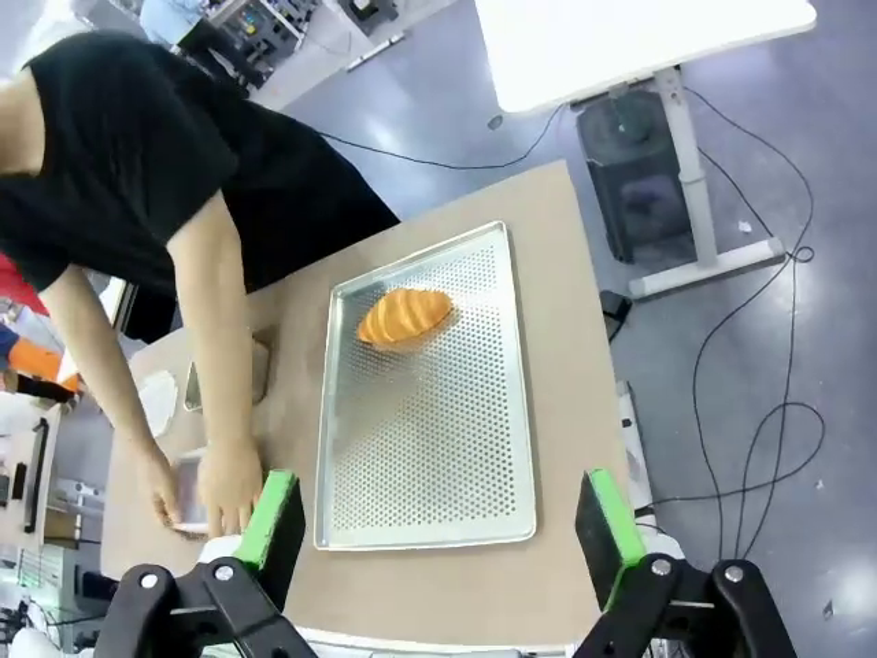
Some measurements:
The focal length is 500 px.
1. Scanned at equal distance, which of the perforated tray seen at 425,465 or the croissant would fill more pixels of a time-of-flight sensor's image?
the perforated tray
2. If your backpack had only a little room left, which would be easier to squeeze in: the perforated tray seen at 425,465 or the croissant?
the croissant
